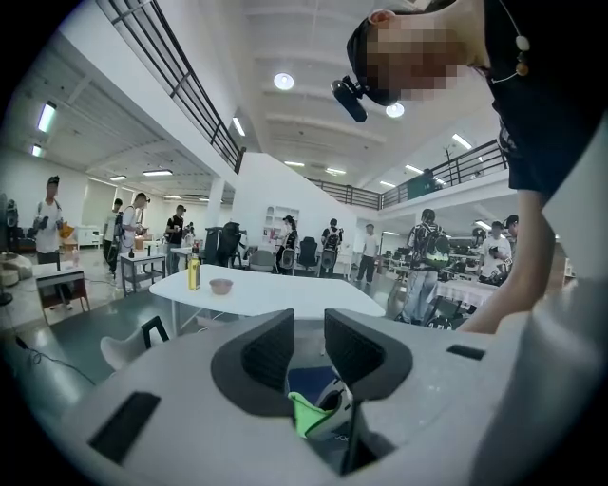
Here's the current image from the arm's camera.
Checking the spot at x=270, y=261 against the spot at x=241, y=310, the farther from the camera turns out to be the spot at x=270, y=261.
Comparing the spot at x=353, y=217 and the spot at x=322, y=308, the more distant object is the spot at x=353, y=217.
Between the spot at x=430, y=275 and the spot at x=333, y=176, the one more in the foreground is the spot at x=430, y=275.
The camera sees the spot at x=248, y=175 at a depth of 3.8 metres.
